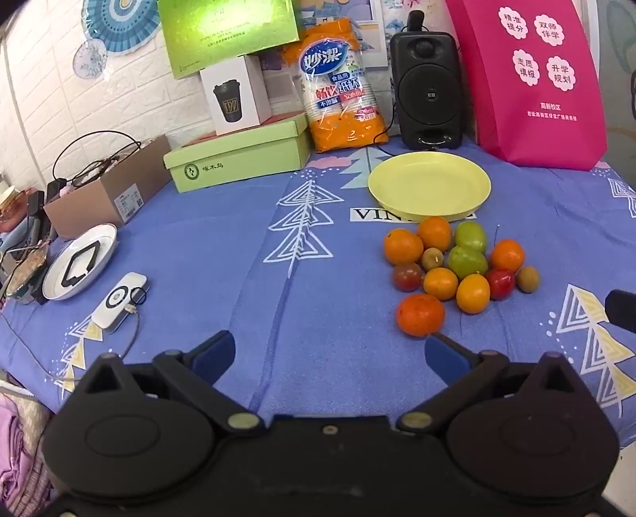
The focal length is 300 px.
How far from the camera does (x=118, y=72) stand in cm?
50.5

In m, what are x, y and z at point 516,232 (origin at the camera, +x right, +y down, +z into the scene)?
(0.239, -0.038, 0.322)

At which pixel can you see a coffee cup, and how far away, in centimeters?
(235, 94), 48.1 centimeters

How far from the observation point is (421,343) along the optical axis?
240 mm

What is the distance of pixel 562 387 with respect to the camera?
60mm

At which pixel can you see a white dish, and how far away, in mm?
[82,261], 442 mm

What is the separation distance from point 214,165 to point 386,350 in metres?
0.475

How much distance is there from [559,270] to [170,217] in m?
0.605

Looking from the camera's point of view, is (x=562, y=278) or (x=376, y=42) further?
(x=376, y=42)

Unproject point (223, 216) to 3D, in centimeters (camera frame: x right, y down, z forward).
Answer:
(-16.8, -7.3, 45.0)

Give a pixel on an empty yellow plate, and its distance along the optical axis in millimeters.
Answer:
(429, 185), 423 millimeters

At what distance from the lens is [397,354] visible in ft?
0.778

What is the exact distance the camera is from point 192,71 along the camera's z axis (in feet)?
1.526

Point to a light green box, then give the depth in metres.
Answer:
(239, 159), 0.519 metres

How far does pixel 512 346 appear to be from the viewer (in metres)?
0.213

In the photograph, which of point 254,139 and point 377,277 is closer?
point 377,277

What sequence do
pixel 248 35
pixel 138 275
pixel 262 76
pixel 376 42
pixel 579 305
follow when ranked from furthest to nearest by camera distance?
pixel 262 76, pixel 376 42, pixel 248 35, pixel 138 275, pixel 579 305

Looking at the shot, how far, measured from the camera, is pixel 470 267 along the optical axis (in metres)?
0.264

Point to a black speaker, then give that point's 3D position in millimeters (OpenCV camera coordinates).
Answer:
(426, 90), at (175, -307, 443)

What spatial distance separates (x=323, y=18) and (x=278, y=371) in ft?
2.097

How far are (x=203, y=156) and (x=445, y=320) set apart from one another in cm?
50.9

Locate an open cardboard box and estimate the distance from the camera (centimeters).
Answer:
[107,195], 46.4 centimeters

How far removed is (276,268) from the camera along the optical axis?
340 mm
